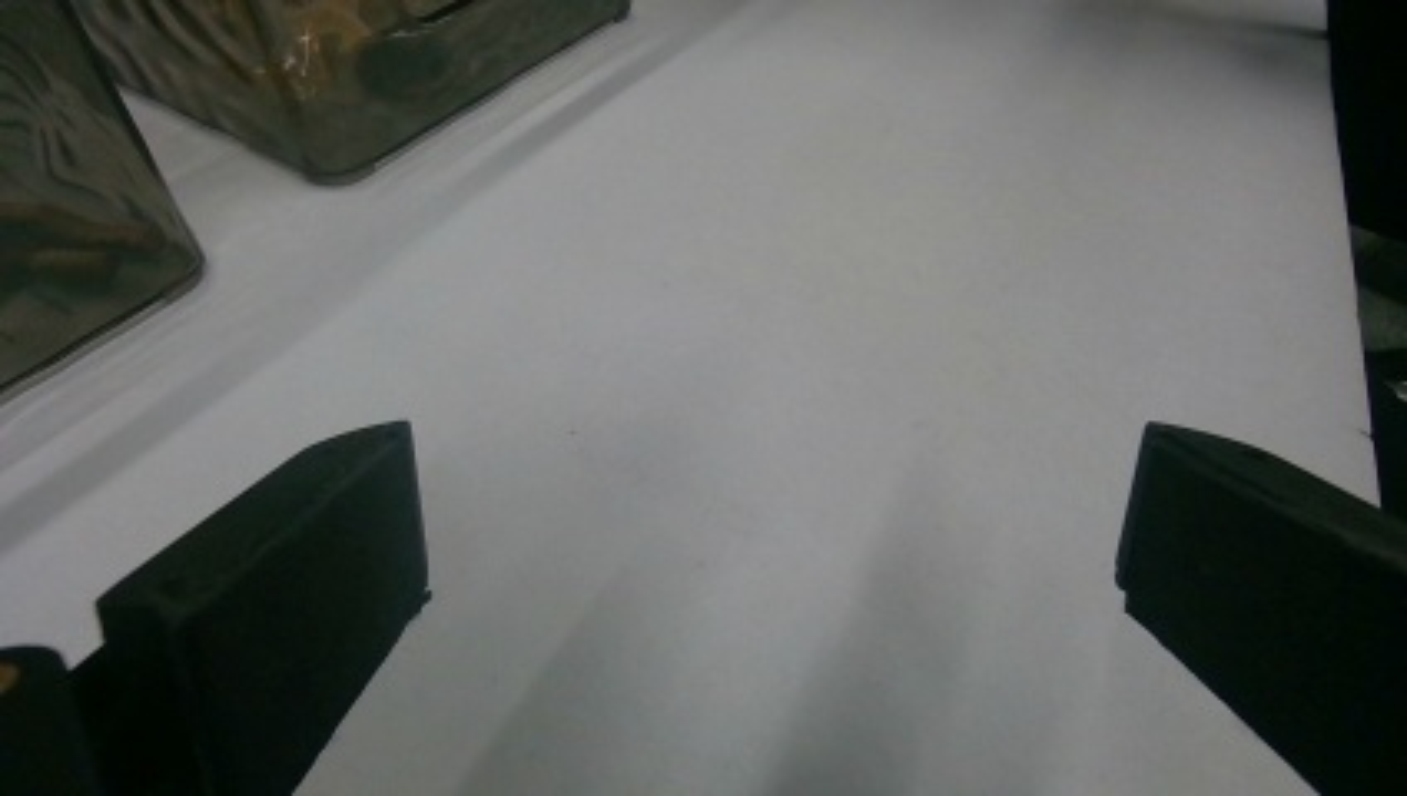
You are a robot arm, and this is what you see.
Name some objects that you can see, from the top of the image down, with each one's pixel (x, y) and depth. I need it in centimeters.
clear plastic bin: [330, 91]; 17.7 cm
clear plastic bin: [94, 237]; 14.3 cm

